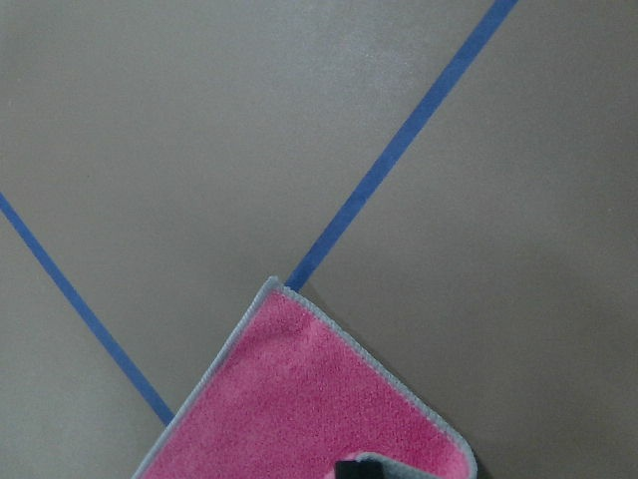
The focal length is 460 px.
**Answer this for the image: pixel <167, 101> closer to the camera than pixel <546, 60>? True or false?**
False

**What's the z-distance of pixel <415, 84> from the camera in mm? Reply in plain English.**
Pixel <415, 84> appears at a camera distance of 261 millimetres.

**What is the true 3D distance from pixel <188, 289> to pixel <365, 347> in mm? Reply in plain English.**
distance from pixel <188, 289> to pixel <365, 347> is roughly 126 millimetres

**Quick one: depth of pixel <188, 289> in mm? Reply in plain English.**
The depth of pixel <188, 289> is 305 millimetres.

